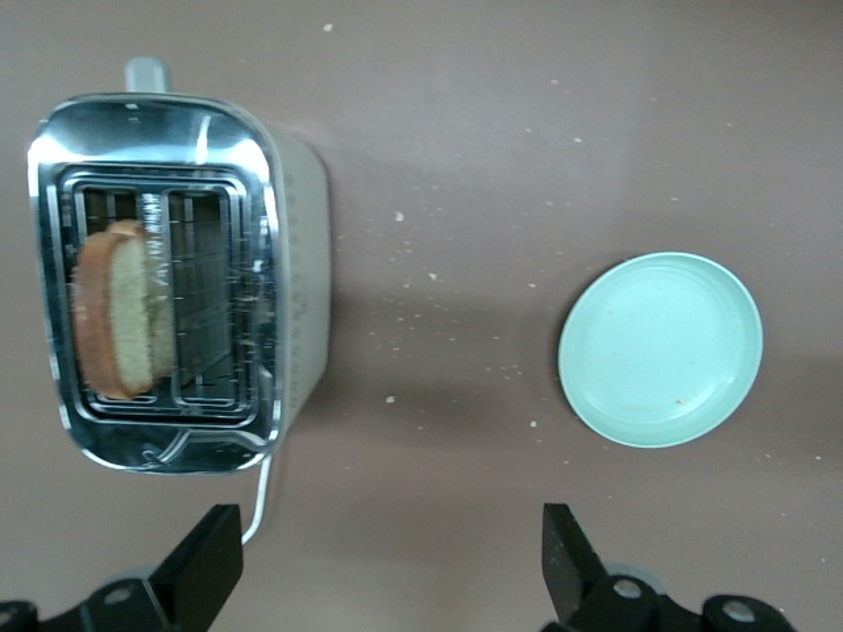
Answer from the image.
Tell me how wide the pale green plate at [663, 341] is.
19.9 centimeters.
What depth would a depth sensor at the camera report for the pale green plate at [663, 341]?
51.1 centimeters.
